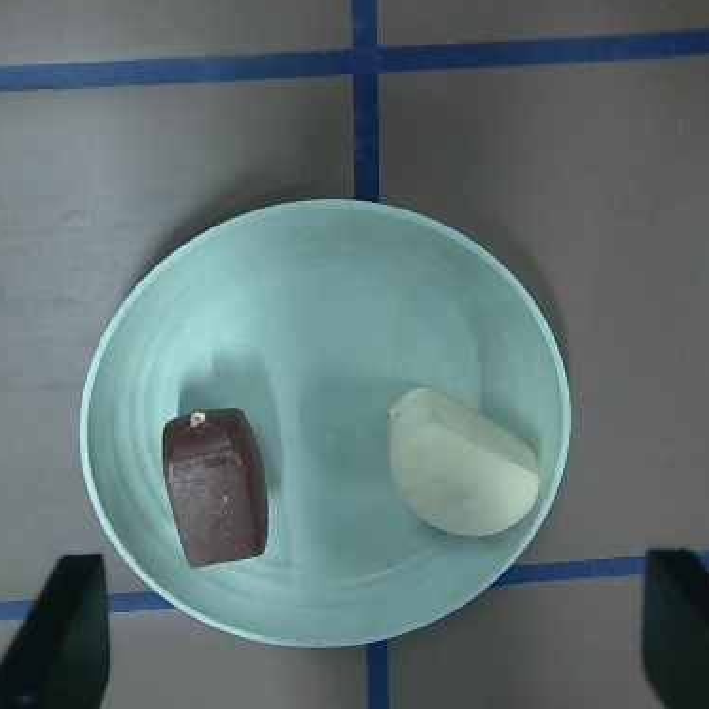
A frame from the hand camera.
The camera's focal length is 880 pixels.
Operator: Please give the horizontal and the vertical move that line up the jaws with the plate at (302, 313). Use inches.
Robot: left 0.5in, up 0.5in
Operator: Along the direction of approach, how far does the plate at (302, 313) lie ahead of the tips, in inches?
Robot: 8.1in
